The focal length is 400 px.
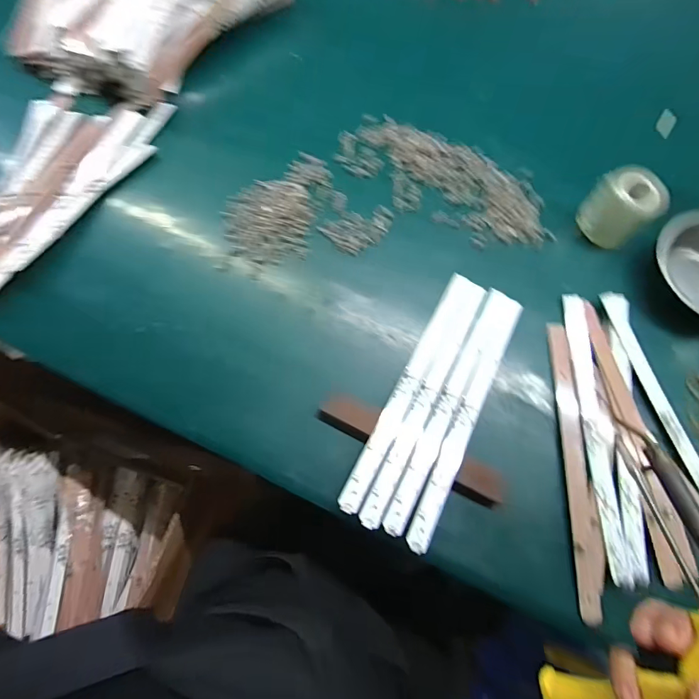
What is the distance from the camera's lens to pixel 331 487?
38.9 centimetres

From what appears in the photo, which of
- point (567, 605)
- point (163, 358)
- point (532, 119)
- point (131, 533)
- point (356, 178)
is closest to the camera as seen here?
point (567, 605)

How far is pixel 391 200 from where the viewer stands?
1.637 ft

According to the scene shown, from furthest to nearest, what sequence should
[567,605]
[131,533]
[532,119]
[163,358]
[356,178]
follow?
1. [131,533]
2. [532,119]
3. [356,178]
4. [163,358]
5. [567,605]

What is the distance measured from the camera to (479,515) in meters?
0.395

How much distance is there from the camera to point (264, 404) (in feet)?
1.392

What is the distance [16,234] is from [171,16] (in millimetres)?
328

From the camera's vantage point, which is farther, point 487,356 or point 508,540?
point 487,356

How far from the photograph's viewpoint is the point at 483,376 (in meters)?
0.431

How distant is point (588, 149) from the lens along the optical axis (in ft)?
2.034

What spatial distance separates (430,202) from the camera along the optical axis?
0.498m

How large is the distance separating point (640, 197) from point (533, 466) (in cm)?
32.7

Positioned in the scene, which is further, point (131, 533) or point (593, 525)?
point (131, 533)

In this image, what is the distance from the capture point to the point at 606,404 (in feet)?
1.390

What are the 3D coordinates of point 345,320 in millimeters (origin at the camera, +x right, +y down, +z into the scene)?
(-5, -33, 458)

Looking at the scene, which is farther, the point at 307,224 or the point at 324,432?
the point at 307,224

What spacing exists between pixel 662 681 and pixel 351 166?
1.787 ft

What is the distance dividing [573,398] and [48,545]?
2.783 ft

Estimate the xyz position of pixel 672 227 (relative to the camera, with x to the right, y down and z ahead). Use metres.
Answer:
(0.377, -0.143, 0.467)

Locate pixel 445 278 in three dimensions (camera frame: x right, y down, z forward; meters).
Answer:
(0.111, -0.083, 0.465)

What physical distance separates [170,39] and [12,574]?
84.6 centimetres

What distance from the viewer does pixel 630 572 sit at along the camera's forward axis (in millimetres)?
368

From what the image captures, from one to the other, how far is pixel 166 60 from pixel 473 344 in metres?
0.530
